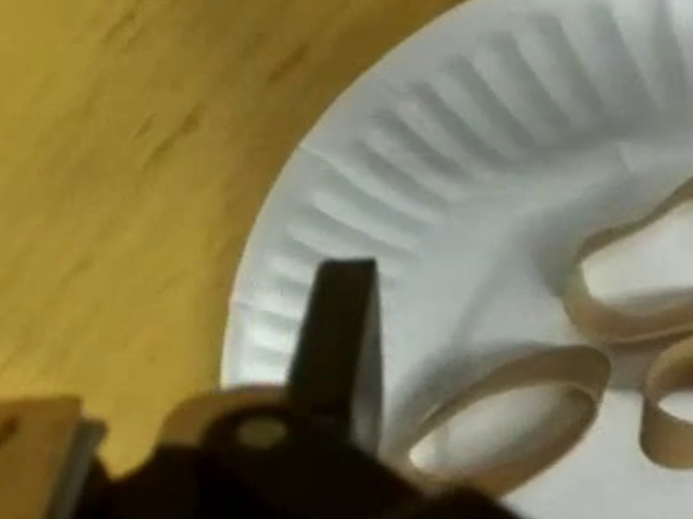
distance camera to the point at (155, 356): 30.3cm
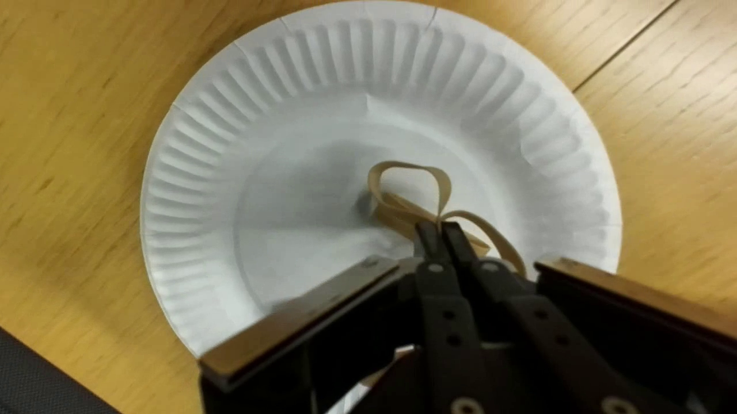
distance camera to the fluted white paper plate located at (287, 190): 20.7cm
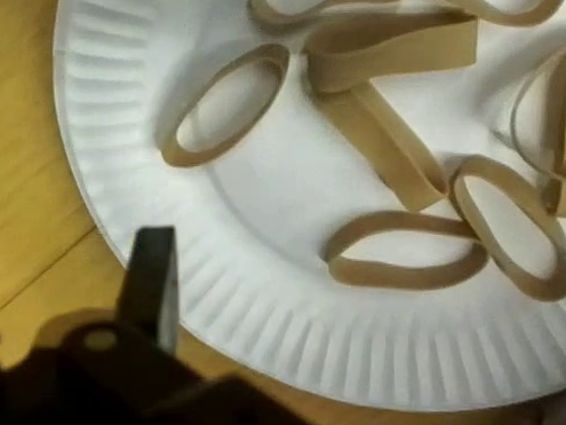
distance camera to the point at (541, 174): 26.9cm
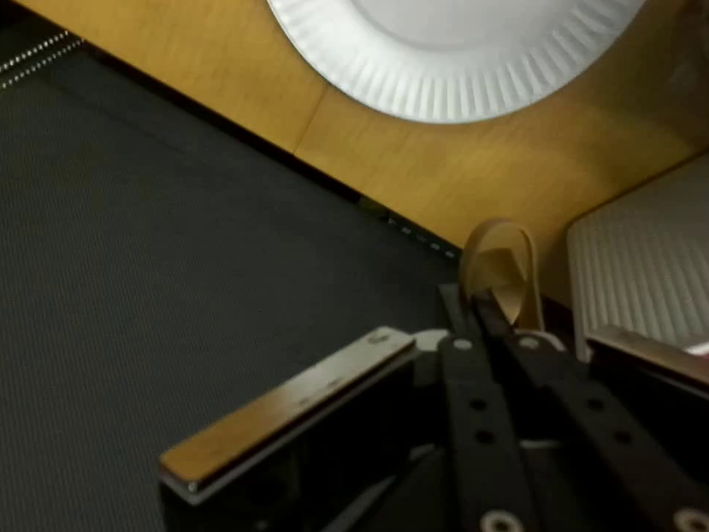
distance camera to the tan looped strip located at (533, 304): 16.9cm
